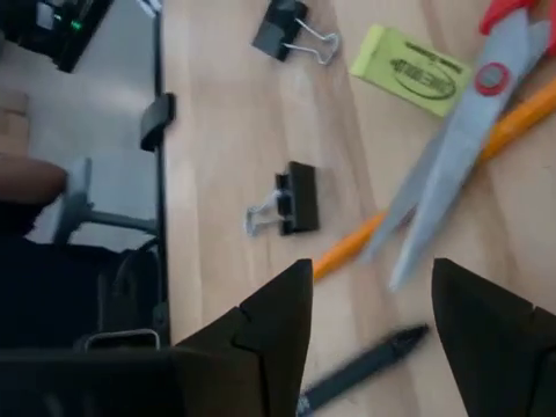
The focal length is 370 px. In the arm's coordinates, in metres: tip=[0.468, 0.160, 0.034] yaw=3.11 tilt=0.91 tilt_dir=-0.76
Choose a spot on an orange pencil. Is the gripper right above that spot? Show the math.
Orange pencil: at (518, 110)
Going straight down, the gripper lands at: (436, 276)
Gap right in the picture ≈ 0.034 m
Gap up in the picture ≈ 0.051 m
Picture right, in the arm's axes = (cos(yaw), sin(yaw)) = (cos(3.11), sin(3.11)) = (-1.000, 0.032)
Picture up, in the arm's axes = (-sin(yaw), cos(yaw)) = (-0.032, -1.000)
Move = gap right × picture right + gap up × picture up = 0.034 × (-1.000, 0.032) + 0.051 × (-0.032, -1.000) = (-0.036, -0.050) m
Goal = tip + move = (0.468, 0.160) + (-0.036, -0.050) = (0.432, 0.110) m
Length of the move = √((-0.036)² + (-0.050)²) = 0.062 m
Lined up (within 0.02 m)? 0.062 ≥ 0.02, so no
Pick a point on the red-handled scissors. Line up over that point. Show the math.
Red-handled scissors: at (460, 174)
Going straight down, the gripper lands at: (436, 276)
Gap right in the picture ≈ 0.015 m
Gap up in the picture ≈ 0.033 m
Picture right, in the arm's axes = (cos(yaw), sin(yaw)) = (cos(3.11), sin(3.11)) = (-1.000, 0.032)
Picture up, in the arm's axes = (-sin(yaw), cos(yaw)) = (-0.032, -1.000)
Move = gap right × picture right + gap up × picture up = 0.015 × (-1.000, 0.032) + 0.033 × (-0.032, -1.000) = (-0.016, -0.033) m
Goal = tip + move = (0.468, 0.160) + (-0.016, -0.033) = (0.452, 0.127) m
Length of the move = √((-0.016)² + (-0.033)²) = 0.037 m
Lined up already (within 0.02 m)? 0.037 ≥ 0.02, so no
